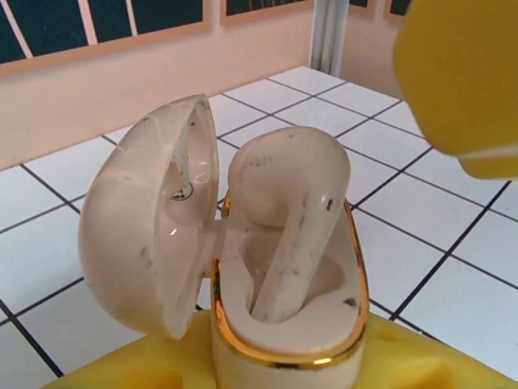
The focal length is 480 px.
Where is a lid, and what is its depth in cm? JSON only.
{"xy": [146, 242], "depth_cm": 6.8}
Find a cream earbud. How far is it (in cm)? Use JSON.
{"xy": [288, 178], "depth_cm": 7.7}
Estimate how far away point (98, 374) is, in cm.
7.3
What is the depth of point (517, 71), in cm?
4.3
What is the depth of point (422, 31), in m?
0.052
